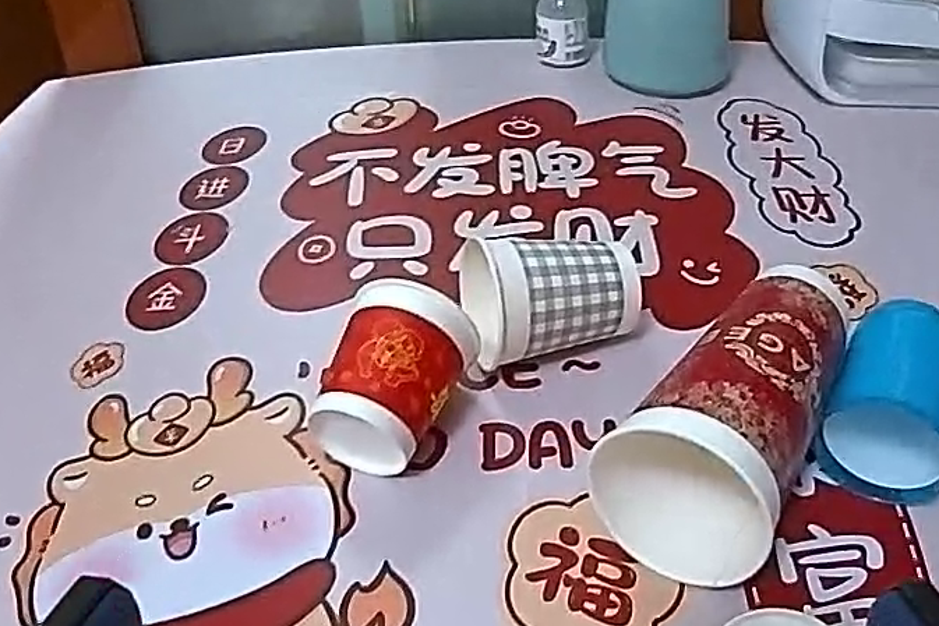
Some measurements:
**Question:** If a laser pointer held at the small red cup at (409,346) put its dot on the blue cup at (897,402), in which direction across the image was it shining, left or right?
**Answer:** Right.

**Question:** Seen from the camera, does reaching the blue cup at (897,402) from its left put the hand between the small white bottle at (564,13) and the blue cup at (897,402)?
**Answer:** Yes.

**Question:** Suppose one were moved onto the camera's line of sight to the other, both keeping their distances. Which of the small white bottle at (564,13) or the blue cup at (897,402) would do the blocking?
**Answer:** The blue cup.

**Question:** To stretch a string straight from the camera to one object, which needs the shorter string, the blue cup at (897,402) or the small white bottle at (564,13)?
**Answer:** The blue cup.

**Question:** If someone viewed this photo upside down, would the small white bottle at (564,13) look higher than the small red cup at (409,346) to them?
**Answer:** No.

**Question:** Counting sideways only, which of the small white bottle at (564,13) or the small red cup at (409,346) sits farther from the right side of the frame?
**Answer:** The small red cup.

